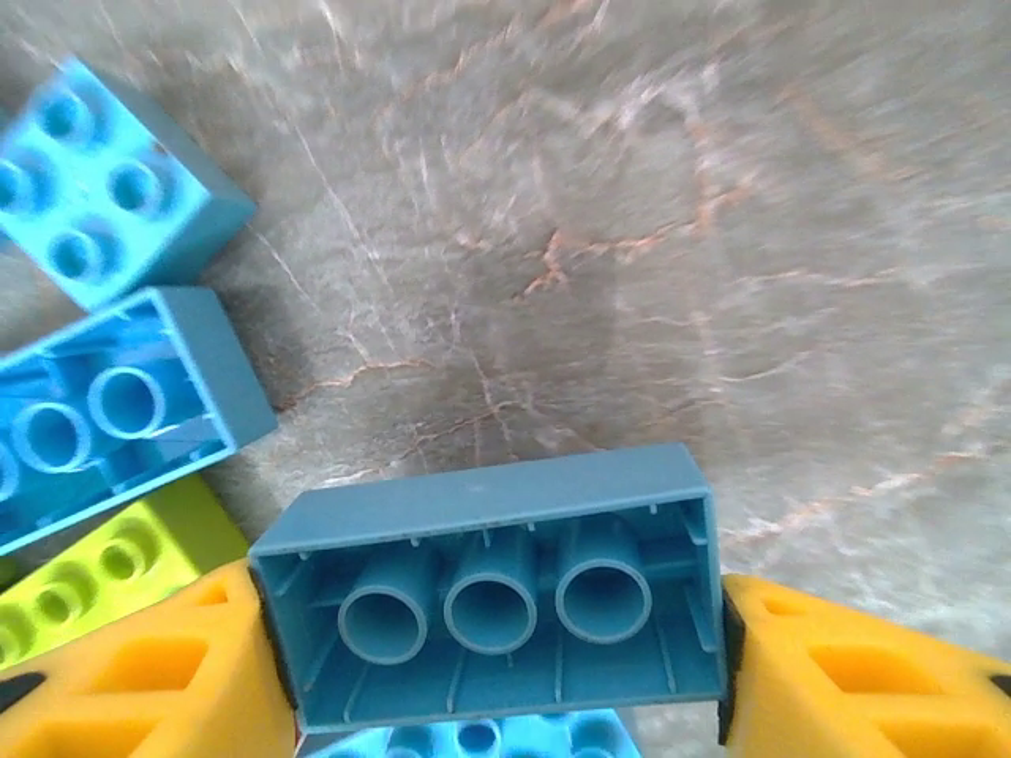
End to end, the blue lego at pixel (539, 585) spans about 0.058 metres.
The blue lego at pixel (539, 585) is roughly 0.034 metres across.
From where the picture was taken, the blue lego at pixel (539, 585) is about 0.091 metres away.
